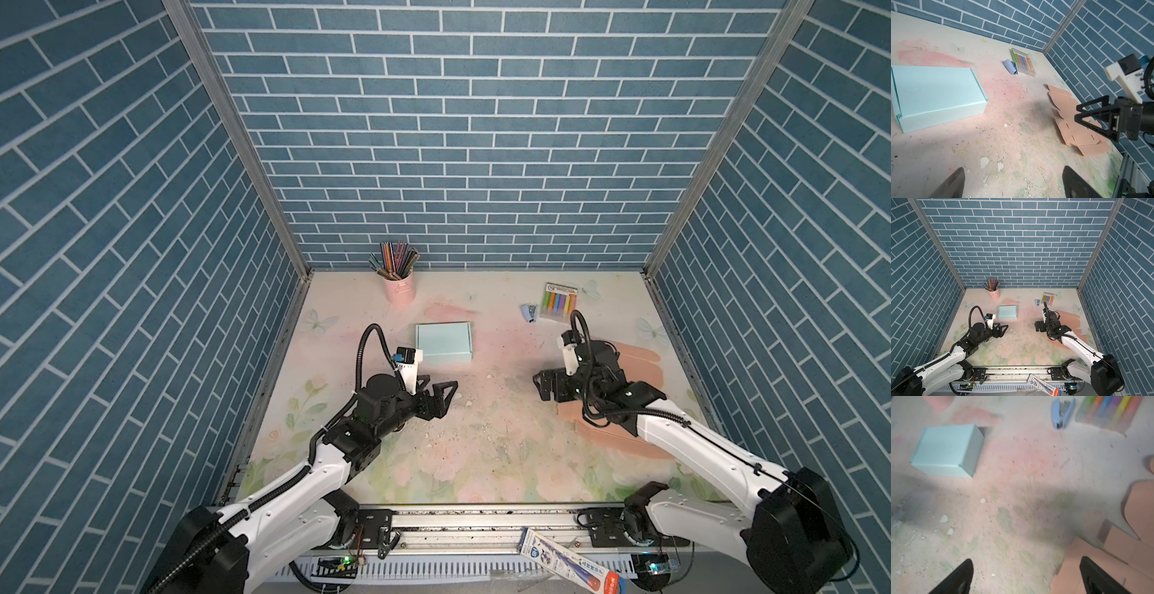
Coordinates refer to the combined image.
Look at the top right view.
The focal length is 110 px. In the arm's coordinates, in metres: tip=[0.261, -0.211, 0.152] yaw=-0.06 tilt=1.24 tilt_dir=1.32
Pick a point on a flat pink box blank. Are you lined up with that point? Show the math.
Flat pink box blank: pixel (1068, 134)
Going straight down, the gripper lands at: (969, 193)
Error right in the picture ≈ 0.316 m
Error up in the picture ≈ 0.178 m
Picture right, in the arm's axes = (cos(yaw), sin(yaw)) = (cos(-0.06), sin(-0.06)) = (0.998, -0.060)
Picture up, in the arm's axes = (-sin(yaw), cos(yaw)) = (0.060, 0.998)
Move = error right × picture right + error up × picture up = 0.316 × (0.998, -0.060) + 0.178 × (0.060, 0.998) = (0.326, 0.159) m
New position = tip + move = (0.261, -0.211) + (0.326, 0.159) = (0.587, -0.052) m
Distance to move = √(0.326² + 0.159²) = 0.363 m
Lined up (within 0.02 m)? 0.363 ≥ 0.02, so no
